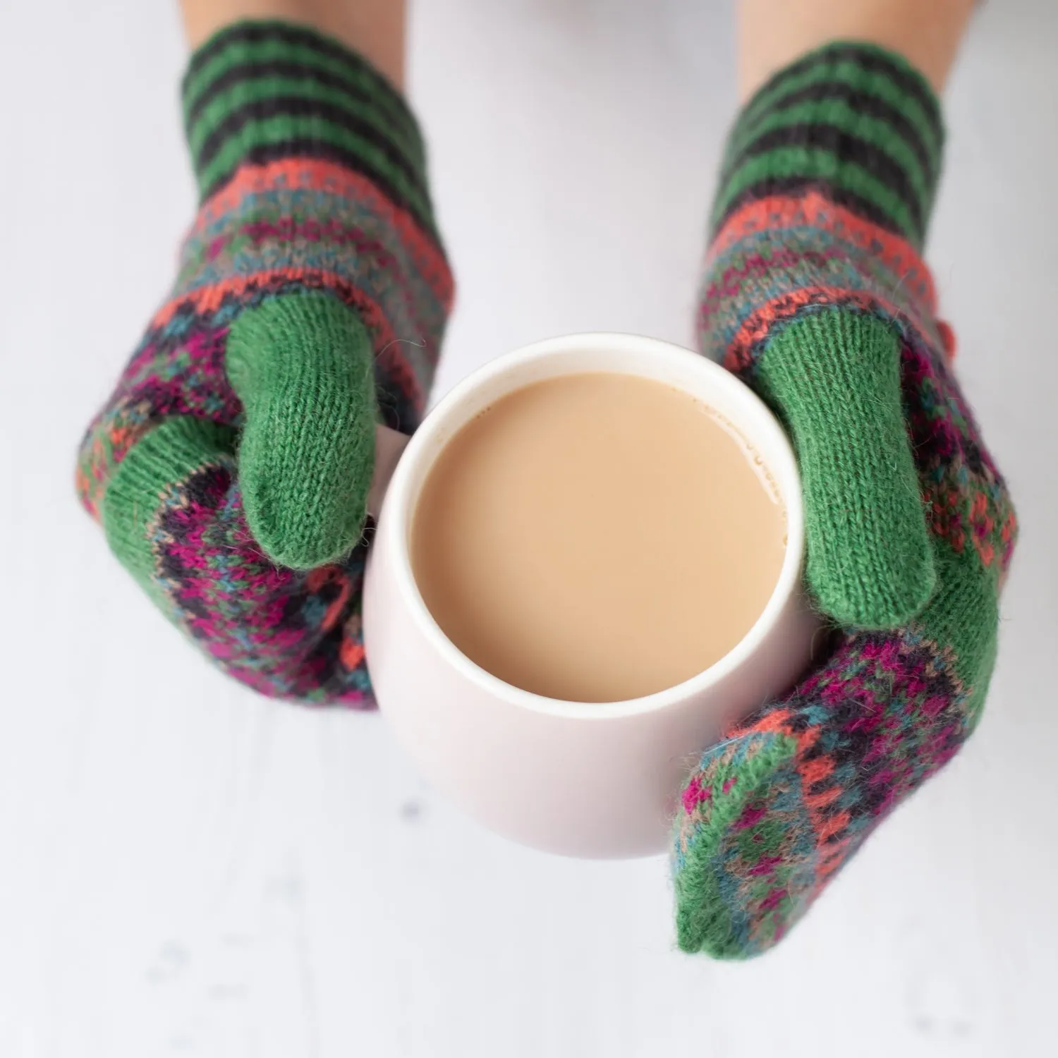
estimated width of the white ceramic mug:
0.104 meters
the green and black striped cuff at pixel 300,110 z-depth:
0.449 meters
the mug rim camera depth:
0.363 meters
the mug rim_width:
0.085 meters
